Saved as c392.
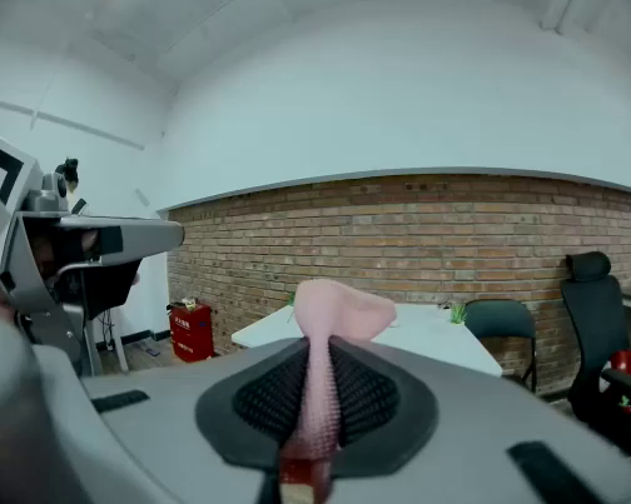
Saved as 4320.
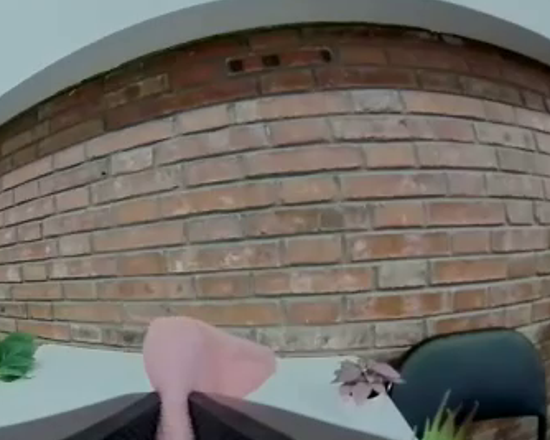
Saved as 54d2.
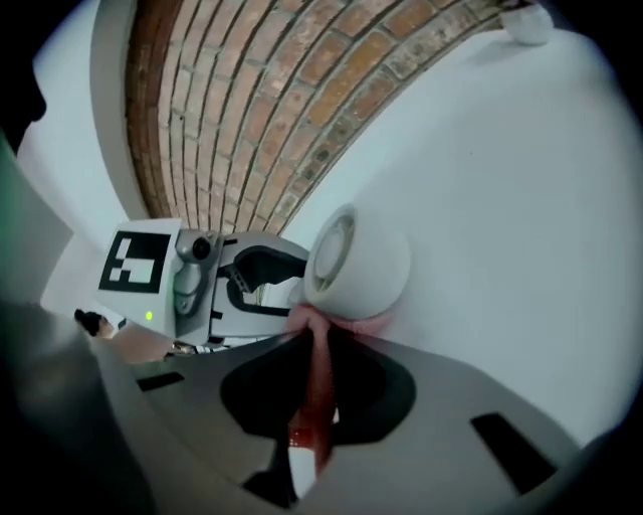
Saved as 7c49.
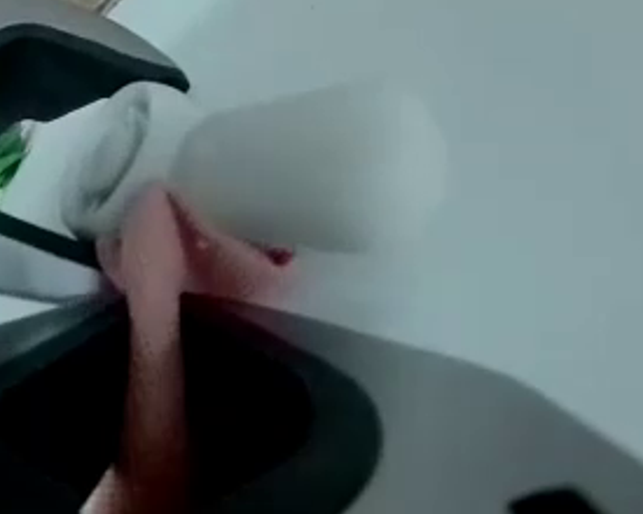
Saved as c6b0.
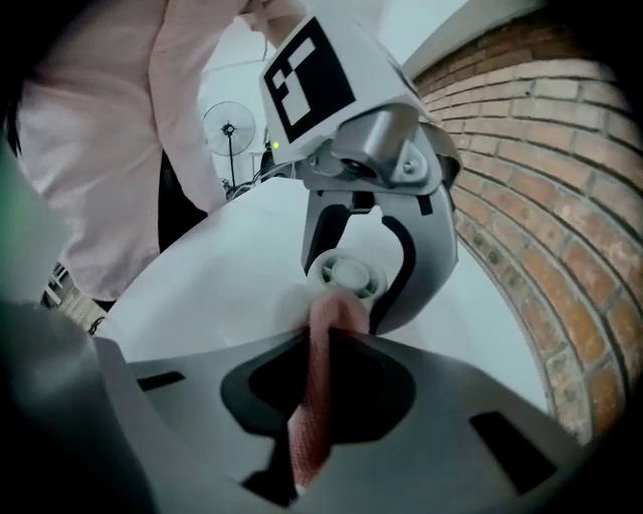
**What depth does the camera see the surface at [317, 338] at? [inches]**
3.0in

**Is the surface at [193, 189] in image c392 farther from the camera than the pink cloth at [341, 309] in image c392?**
yes

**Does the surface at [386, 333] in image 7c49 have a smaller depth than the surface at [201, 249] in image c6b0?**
yes

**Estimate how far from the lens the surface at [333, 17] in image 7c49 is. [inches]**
5.0in

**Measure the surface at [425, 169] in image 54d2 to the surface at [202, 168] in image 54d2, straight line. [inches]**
22.1in

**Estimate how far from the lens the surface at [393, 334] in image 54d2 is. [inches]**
3.2in

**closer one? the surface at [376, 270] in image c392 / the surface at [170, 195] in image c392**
the surface at [376, 270] in image c392

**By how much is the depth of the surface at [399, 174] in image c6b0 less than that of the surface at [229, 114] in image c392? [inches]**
43.8in

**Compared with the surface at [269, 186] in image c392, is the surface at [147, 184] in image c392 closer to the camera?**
no

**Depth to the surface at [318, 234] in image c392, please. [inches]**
43.8in

